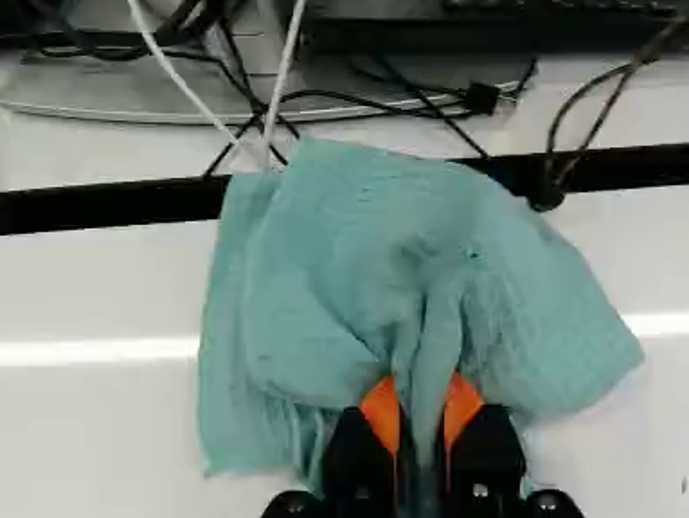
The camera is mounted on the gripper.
What's the distance from my viewpoint to point (71, 342)?
=> ~245 millimetres
What's the distance from my viewpoint to point (267, 380)?
=> ~179 millimetres
What's the distance from my viewpoint to point (288, 380)?
=> ~176 millimetres
What's the distance from my viewpoint to point (385, 384)?
=> ~148 millimetres
What's the distance from my viewpoint to point (576, 418)?
=> ~183 millimetres
What's the distance from my viewpoint to point (67, 157)?
=> ~299 millimetres
For the log: distance between point (576, 418) and point (71, 342)?
=> ~261 millimetres
Measure the straight-line distance from point (288, 380) to point (385, 384).
=> ~46 millimetres
